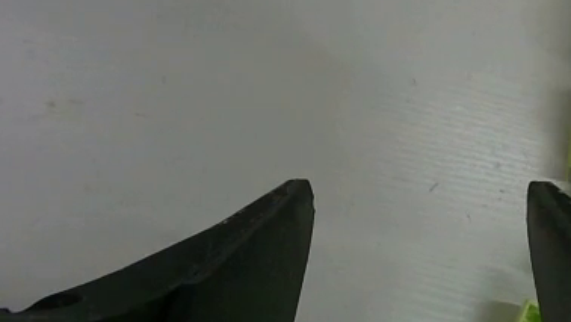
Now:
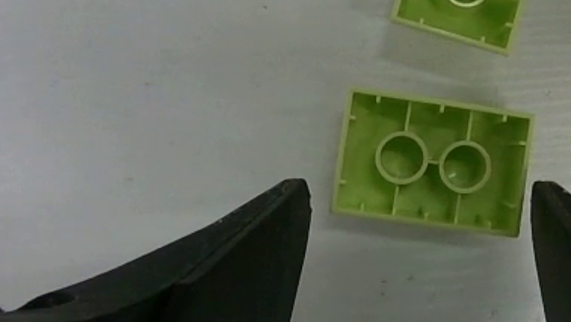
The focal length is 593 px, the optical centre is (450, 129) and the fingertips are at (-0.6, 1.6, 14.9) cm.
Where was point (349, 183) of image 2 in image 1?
out of view
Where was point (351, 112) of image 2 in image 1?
[525, 316]
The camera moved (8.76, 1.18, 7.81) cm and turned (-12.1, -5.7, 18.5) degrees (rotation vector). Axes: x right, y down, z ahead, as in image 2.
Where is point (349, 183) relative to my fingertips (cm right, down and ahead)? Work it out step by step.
Match in image 1: out of view, so can't triangulate
Depth ≈ 14.7 cm
Right of the camera = (x - centre x) * depth / focal length = (349 - 450) * 14.7 / 593 = -2.5 cm
Down from the camera = (y - centre y) * depth / focal length = (183 - 129) * 14.7 / 593 = 1.3 cm
Offset = (right, down, depth) - fingertips = (-2.5, 1.3, 14.7) - (-0.6, 1.6, 14.9) = (-1.9, -0.3, -0.2) cm
Between the fingers? yes
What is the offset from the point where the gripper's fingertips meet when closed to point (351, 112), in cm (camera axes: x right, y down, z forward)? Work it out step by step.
Match in image 1: (525, 316)
Lens distortion: small
With the camera's turn undone = (525, 316) rotated by (12.1, 5.7, -18.5) degrees = (616, 148)
Shift in x = 616 - 351 = 265 px
Pixels from centre = 616 - 450 = 166 px
Depth = (focal length * move right - pixels from centre * move ahead) / shift = (593 * 8.76 - 166 * 7.81) / 265 = (5194.68 - 1296.46) / 265 = 3898.22 / 265 = 14.7 cm
Right of the camera = (x - centre x) * depth / focal length = (351 - 450) * 14.7 / 593 = -2.5 cm
Down from the camera = (y - centre y) * depth / focal length = (112 - 129) * 14.7 / 593 = -0.4 cm
Offset = (right, down, depth) - fingertips = (-2.5, -0.4, 14.7) - (-0.6, 1.6, 14.9) = (-1.9, -2.0, -0.2) cm
Between the fingers? maybe
